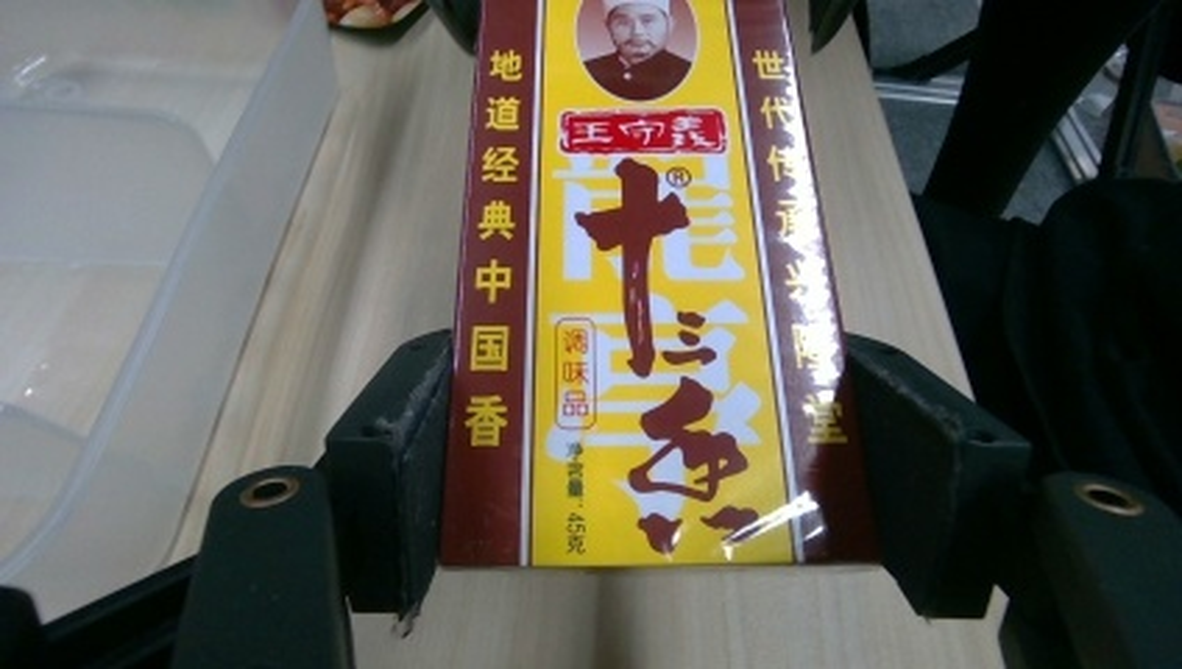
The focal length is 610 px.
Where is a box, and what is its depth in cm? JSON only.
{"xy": [653, 447], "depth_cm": 7.7}
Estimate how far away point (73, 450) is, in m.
0.168
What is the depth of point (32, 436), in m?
0.170
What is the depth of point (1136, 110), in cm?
104.2
